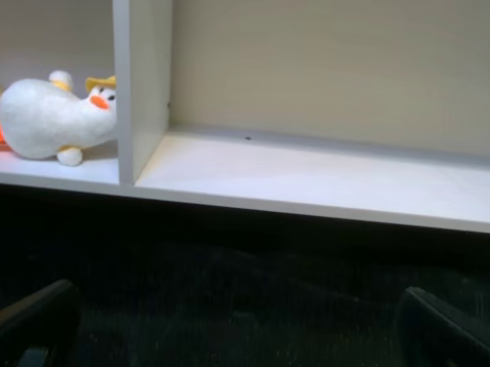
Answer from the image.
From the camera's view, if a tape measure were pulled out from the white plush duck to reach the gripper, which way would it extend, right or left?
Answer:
Right.
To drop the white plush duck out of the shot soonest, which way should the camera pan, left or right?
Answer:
Right.
